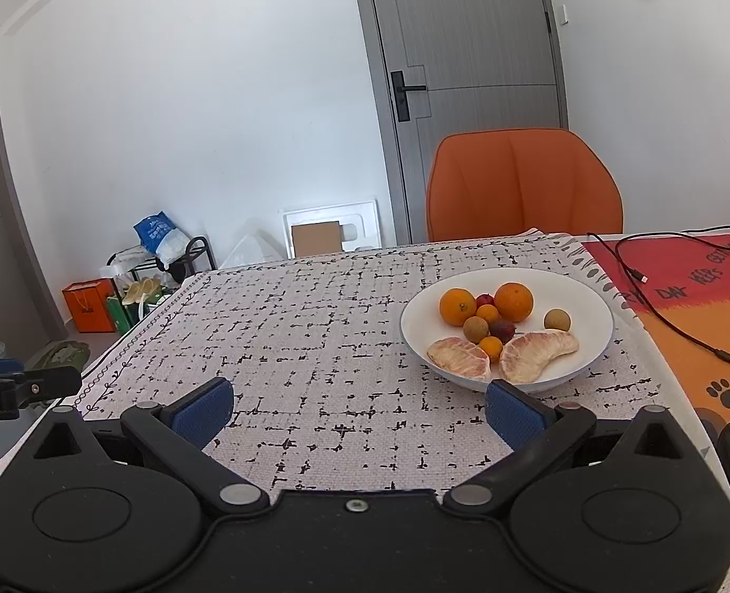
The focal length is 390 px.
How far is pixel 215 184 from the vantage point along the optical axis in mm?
1837

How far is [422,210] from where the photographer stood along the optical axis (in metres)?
1.772

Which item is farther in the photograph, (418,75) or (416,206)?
(416,206)

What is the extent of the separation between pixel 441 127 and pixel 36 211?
102.43 inches

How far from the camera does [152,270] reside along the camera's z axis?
1.932 m

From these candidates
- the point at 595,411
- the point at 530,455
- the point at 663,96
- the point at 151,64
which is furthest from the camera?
the point at 151,64

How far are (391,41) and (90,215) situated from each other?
2000mm

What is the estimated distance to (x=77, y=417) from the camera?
0.072 metres

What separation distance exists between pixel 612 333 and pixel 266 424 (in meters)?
0.305

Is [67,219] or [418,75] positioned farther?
[67,219]

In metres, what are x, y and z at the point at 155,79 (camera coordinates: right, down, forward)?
(-1.081, -1.121, 1.601)

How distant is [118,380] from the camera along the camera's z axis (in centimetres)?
40.3

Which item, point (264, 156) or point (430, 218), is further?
point (264, 156)

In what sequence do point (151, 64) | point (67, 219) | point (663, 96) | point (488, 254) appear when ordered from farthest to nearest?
point (67, 219) > point (151, 64) > point (663, 96) > point (488, 254)

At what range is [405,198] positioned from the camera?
5.763 ft

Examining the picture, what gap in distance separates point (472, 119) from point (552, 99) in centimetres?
40.1

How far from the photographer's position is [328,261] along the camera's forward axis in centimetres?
63.7

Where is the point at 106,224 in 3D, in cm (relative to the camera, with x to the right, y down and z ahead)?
(-156.9, -43.3, 199.1)

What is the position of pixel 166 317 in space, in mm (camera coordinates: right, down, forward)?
(-304, 33, 549)

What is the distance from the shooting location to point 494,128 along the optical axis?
156.2cm

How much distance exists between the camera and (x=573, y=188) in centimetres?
78.0

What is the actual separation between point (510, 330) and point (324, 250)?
156.4 centimetres

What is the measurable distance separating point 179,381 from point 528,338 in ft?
1.166
